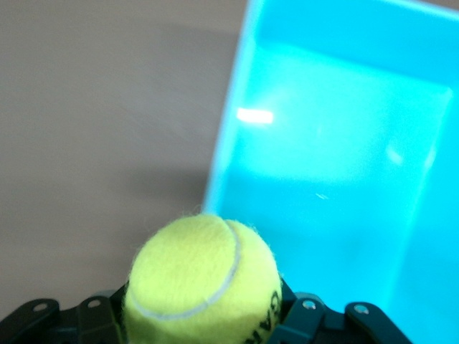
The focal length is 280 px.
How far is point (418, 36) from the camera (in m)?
0.227
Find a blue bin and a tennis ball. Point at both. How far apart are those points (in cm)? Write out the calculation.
Blue bin: pixel (337, 158), depth ≈ 30.2 cm
Tennis ball: pixel (204, 283), depth ≈ 11.0 cm
Difference across the image ≈ 14.0 cm
Depth difference = 30.2 - 11.0 = 19.2 cm
Total distance = sqrt(difference across the image^2 + depth difference^2) = sqrt(14.0^2 + 19.2^2) = 23.8 cm
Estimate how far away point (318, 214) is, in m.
0.308
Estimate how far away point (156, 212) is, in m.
0.300
